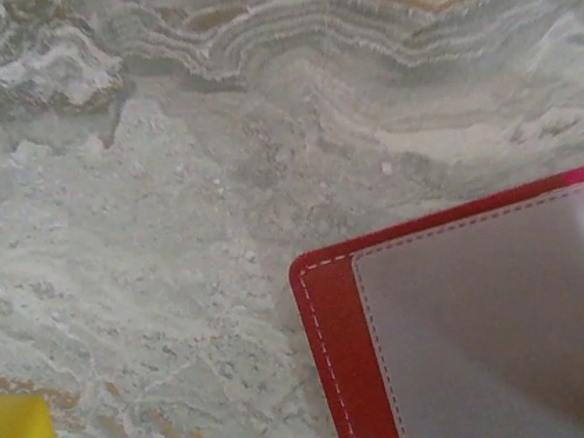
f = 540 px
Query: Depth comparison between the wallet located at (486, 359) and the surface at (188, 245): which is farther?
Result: surface at (188, 245)
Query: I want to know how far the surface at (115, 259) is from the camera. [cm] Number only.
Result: 14.1
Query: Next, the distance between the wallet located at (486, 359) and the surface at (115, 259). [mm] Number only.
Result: 93
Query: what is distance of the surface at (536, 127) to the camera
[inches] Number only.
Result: 4.3
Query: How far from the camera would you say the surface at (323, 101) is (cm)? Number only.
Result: 12.4
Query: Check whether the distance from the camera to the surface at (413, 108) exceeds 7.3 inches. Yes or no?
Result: No.
